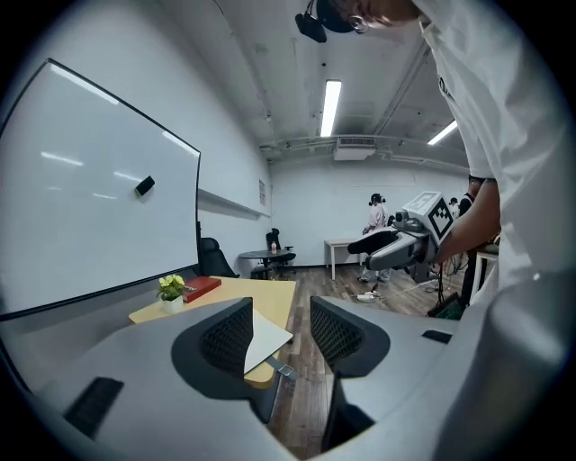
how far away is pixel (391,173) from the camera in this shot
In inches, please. roughly 128.6 in
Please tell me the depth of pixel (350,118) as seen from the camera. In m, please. roughly 2.421 m
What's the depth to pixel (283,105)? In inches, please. roughly 78.8 in
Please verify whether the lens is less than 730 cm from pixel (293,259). yes
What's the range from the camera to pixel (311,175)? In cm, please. roughly 363.2 cm
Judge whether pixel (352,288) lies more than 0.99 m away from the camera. yes
